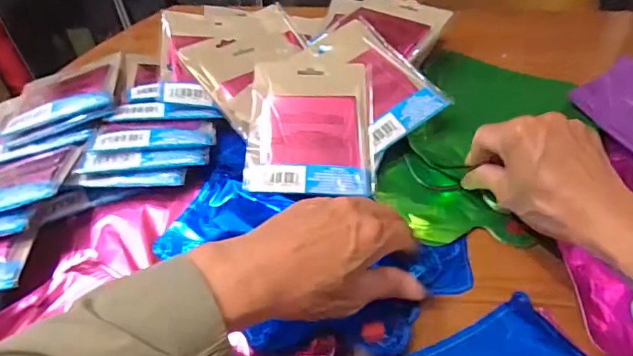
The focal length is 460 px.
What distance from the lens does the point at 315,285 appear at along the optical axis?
27.9 cm

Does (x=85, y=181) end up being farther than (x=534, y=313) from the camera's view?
Yes

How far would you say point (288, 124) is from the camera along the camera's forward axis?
0.440 m

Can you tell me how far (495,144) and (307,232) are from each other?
169 mm

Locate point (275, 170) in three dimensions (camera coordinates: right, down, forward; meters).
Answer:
(-0.038, -0.007, 0.424)

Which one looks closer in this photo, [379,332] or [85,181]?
[379,332]

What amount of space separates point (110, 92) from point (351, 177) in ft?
0.923

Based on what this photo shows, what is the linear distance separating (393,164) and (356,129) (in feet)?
0.172

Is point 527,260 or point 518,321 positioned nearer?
point 518,321

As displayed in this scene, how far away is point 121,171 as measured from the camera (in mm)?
433

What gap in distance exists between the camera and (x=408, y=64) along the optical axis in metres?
0.501

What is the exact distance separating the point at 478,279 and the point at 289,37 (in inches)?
14.62

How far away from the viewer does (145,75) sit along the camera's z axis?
56.0cm

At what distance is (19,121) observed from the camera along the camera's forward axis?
0.473 meters

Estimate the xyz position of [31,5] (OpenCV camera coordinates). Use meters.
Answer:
(-1.062, -0.643, 1.696)

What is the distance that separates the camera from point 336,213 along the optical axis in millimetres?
309

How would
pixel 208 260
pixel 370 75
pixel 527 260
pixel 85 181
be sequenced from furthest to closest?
pixel 370 75 → pixel 85 181 → pixel 527 260 → pixel 208 260

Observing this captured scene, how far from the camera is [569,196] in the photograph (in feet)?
0.995

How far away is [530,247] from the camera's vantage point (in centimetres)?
38.2

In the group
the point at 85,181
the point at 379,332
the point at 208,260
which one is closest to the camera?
the point at 208,260

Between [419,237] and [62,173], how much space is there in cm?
33.1

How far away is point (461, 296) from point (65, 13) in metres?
1.924

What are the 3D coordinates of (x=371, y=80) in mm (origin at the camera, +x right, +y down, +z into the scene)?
(58, -102, 476)
